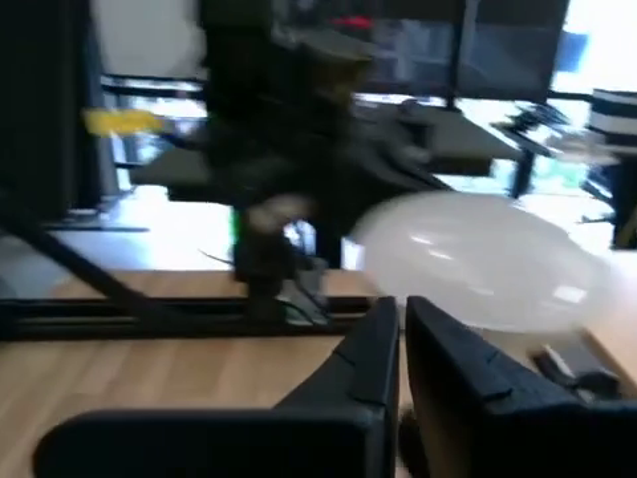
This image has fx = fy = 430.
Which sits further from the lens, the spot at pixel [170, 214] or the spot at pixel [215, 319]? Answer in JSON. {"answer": "spot at pixel [170, 214]"}
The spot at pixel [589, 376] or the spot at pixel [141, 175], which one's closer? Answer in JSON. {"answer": "spot at pixel [589, 376]"}
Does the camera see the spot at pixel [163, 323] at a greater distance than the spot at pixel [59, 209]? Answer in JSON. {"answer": false}
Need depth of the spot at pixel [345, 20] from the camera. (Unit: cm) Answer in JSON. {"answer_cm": 88.1}
